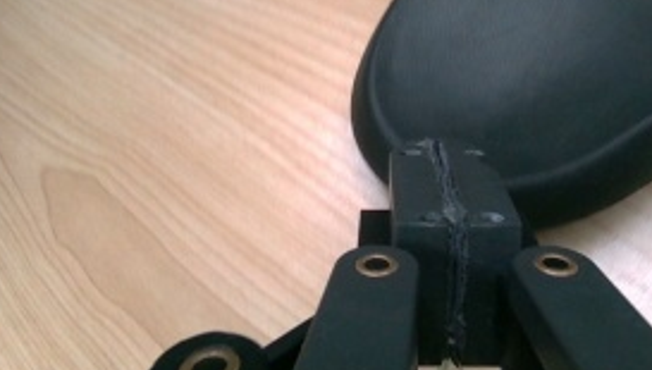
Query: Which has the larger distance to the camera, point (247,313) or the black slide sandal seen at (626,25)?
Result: point (247,313)
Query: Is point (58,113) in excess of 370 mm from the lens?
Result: nope
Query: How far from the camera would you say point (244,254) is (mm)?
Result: 158 mm
